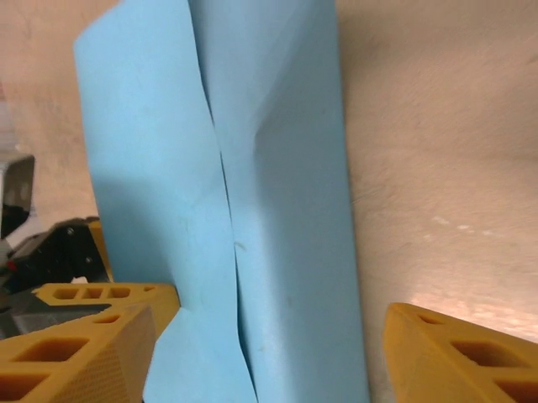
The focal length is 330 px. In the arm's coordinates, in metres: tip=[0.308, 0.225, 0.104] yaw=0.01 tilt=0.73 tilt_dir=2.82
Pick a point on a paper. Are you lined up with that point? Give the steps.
Paper: pixel (277, 168)
Spot straight below the gripper: (394, 232)
Offset right in the picture ≈ -0.027 m
Offset up in the picture ≈ 0.035 m
Picture right, in the arm's axes = (cos(yaw), sin(yaw)) = (cos(0.01), sin(0.01)) = (1.000, 0.010)
Picture up, in the arm's axes = (-sin(yaw), cos(yaw)) = (-0.010, 1.000)
Move = offset right * picture right + offset up * picture up = -0.027 * (1.000, 0.010) + 0.035 * (-0.010, 1.000) = (-0.027, 0.035) m
Goal = tip + move = (0.308, 0.225) + (-0.027, 0.035) = (0.281, 0.260) m
Distance to move = sqrt((-0.027)^2 + 0.035^2) = 0.044 m
Lined up (within 0.02 m)? 0.044 >= 0.02, so no
